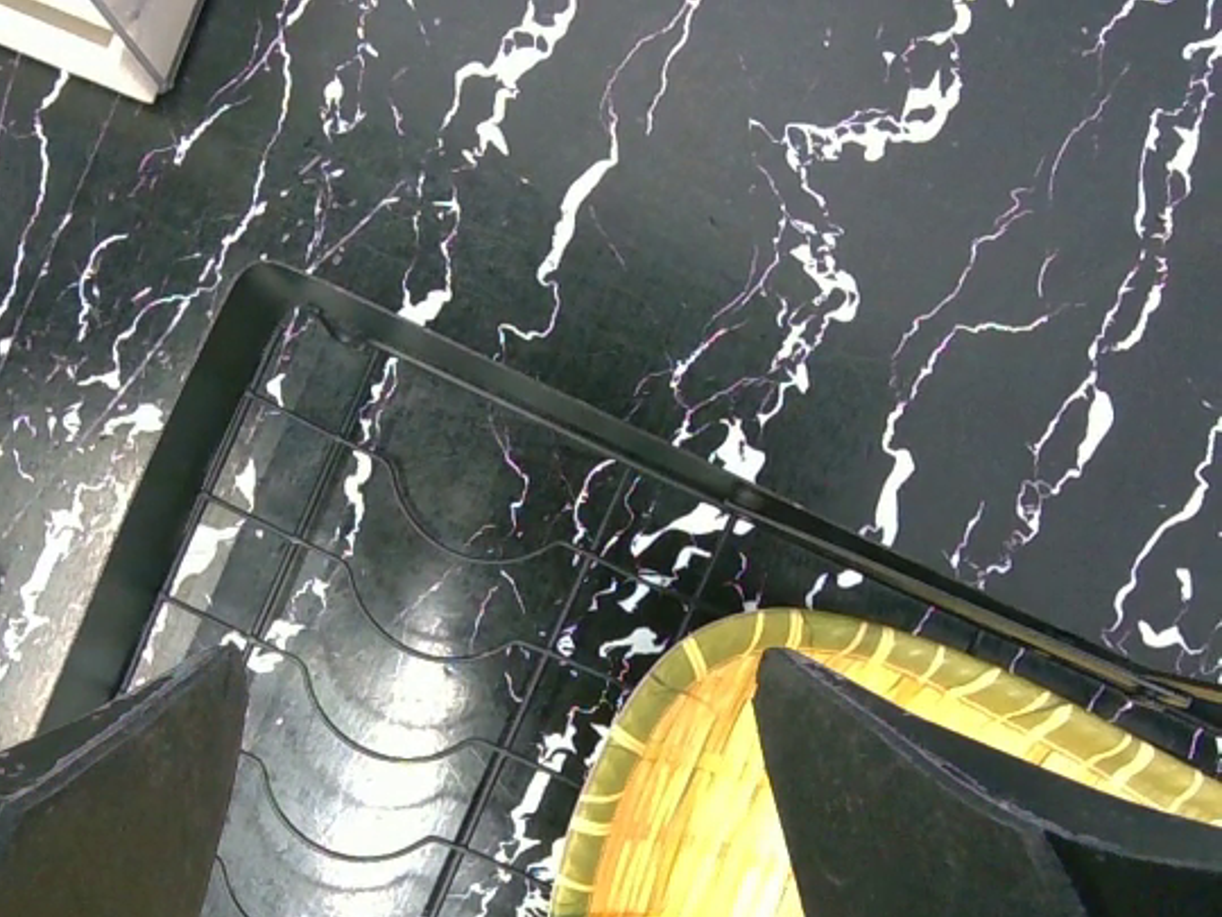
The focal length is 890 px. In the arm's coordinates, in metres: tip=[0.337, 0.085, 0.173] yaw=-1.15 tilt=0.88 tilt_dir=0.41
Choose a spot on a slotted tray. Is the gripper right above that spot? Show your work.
Slotted tray: pixel (444, 558)
Where the gripper would land: (500, 612)
Offset right in the image: about -0.020 m
Offset up in the image: about 0.020 m
Image right, in the arm's axes = (cos(yaw), sin(yaw)) = (cos(-1.15), sin(-1.15)) = (0.408, -0.913)
Image up, in the arm's axes = (-sin(yaw), cos(yaw)) = (0.913, 0.408)
Move = offset right * image right + offset up * image up = -0.020 * (0.408, -0.913) + 0.020 * (0.913, 0.408) = (0.010, 0.026) m
New position = tip + move = (0.337, 0.085) + (0.010, 0.026) = (0.347, 0.111) m
Length of the move = sqrt(0.010^2 + 0.026^2) = 0.028 m
Lined up (within 0.02 m)? 0.028 >= 0.02, so no
